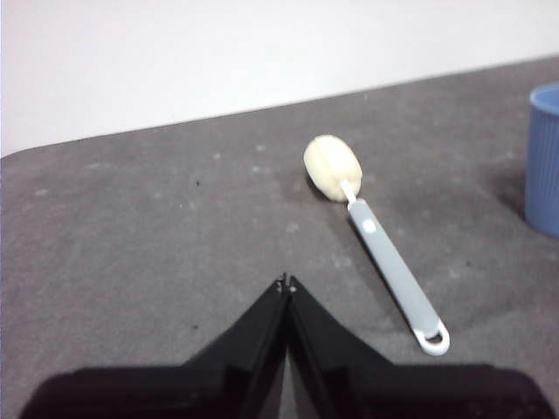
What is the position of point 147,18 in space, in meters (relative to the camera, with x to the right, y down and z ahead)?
(-0.220, -0.303, 0.630)

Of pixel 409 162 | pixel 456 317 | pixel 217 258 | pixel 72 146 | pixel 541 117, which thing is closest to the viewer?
pixel 456 317

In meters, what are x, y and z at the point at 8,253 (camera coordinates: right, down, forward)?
(-0.289, 0.045, 0.414)

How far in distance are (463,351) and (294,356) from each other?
0.189 m

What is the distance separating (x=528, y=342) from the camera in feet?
0.827

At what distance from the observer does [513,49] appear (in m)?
0.775

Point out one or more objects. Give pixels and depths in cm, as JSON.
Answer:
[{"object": "cup brush", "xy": [377, 242], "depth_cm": 32.9}]

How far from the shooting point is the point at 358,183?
42.3cm

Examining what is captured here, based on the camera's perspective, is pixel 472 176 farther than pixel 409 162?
No

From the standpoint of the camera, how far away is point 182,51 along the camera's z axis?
26.17 inches

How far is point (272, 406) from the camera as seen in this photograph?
10.4cm

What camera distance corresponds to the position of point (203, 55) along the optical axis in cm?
67.4

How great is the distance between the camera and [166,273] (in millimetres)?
355

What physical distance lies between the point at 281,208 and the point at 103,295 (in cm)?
19.2

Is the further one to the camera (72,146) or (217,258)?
(72,146)

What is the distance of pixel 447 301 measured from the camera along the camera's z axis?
11.41 inches

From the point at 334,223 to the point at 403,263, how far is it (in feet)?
0.334

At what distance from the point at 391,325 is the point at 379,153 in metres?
0.300
